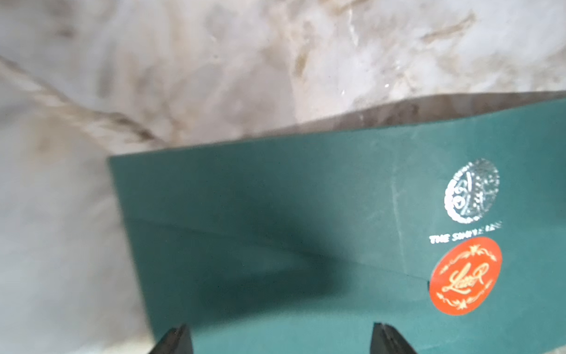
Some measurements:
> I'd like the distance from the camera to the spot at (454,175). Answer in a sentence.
In camera coordinates, the spot at (454,175) has a depth of 105 millimetres.
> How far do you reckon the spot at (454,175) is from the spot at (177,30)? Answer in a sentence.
The distance of the spot at (454,175) from the spot at (177,30) is about 95 millimetres.
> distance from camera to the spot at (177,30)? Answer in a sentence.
The spot at (177,30) is at a depth of 81 millimetres.
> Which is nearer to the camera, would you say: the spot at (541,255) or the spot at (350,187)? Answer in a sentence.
Checking the spot at (541,255) against the spot at (350,187), the one with less depth is the spot at (350,187).
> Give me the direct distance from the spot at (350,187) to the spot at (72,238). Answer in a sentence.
In the real scene, the spot at (350,187) and the spot at (72,238) are separated by 85 millimetres, point to point.
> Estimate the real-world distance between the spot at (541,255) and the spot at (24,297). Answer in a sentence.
In the real scene, the spot at (541,255) and the spot at (24,297) are separated by 184 millimetres, point to point.
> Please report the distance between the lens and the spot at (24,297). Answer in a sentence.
The camera sees the spot at (24,297) at a depth of 96 millimetres.
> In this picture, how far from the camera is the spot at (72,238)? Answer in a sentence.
The camera sees the spot at (72,238) at a depth of 93 millimetres.
